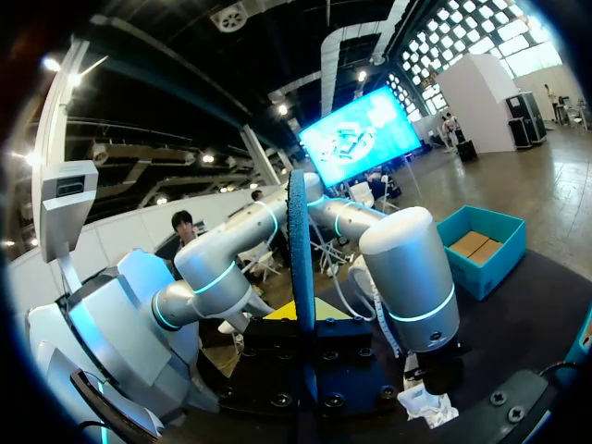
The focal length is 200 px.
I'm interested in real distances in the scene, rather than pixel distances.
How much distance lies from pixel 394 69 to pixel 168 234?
337.38 inches

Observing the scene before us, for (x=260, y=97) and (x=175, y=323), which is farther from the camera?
(x=260, y=97)

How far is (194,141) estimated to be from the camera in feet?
14.247

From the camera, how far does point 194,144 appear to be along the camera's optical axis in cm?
443.3

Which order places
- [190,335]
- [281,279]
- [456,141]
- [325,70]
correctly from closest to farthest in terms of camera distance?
[190,335] < [281,279] < [325,70] < [456,141]

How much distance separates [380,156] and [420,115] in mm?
6663

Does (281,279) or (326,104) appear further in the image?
(326,104)

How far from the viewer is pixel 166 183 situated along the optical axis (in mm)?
4183

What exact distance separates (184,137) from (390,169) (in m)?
6.381

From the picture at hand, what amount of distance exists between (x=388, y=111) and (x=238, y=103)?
4536mm

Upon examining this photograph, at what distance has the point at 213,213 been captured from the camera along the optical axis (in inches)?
171.55

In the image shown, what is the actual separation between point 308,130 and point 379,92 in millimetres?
786

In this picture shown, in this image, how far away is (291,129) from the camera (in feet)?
20.455

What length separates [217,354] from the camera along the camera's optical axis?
203.5 cm

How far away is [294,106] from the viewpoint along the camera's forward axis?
18.764 ft

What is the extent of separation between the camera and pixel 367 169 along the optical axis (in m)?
1.693

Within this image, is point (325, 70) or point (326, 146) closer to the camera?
point (326, 146)

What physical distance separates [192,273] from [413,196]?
175.82 inches

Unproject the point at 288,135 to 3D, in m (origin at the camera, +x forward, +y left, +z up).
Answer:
(6.431, 0.745, 3.307)

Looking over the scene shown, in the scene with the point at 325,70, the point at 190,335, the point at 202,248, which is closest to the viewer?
the point at 202,248

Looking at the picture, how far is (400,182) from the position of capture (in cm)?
538.3

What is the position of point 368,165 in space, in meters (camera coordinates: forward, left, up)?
(1.671, -0.549, 0.574)

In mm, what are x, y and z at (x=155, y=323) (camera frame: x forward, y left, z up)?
(354, 411, -258)
